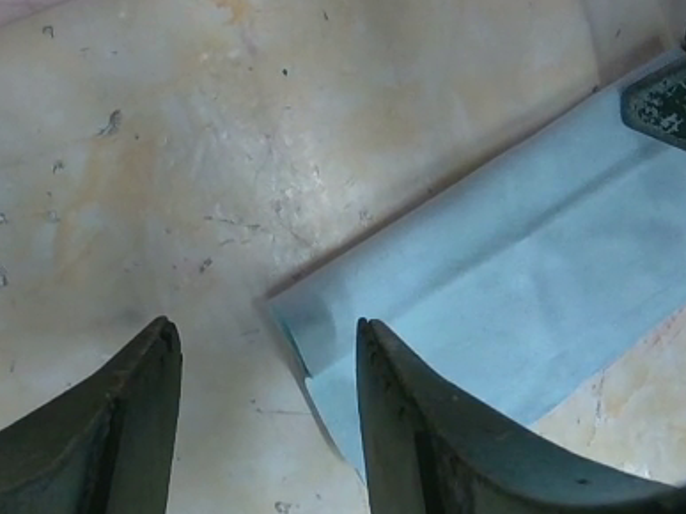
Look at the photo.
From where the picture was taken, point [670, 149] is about 8.2 inches away.
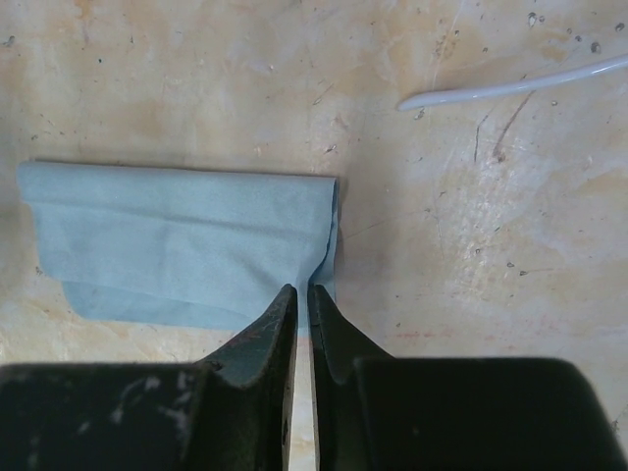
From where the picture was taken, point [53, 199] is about 6.6 inches away.
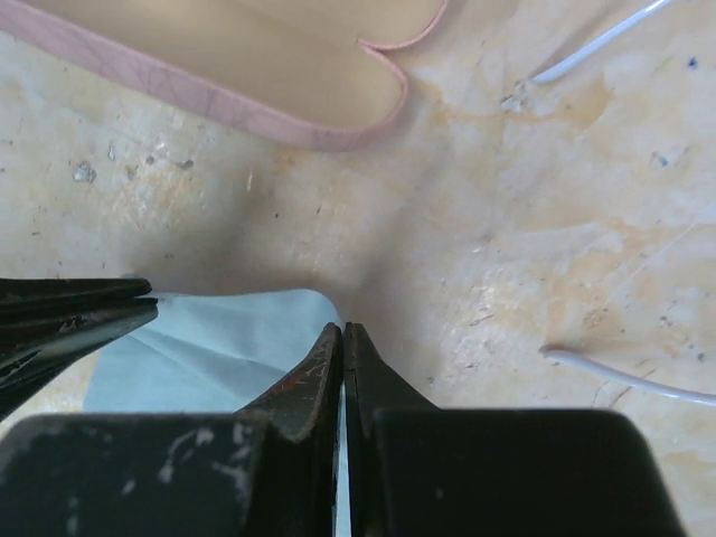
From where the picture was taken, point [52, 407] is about 7.6 inches away.
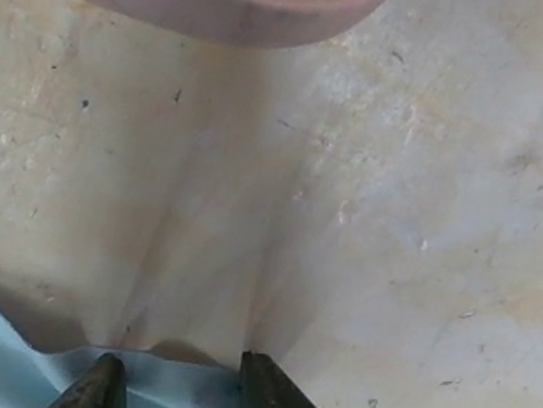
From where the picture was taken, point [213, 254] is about 5.4 inches away.
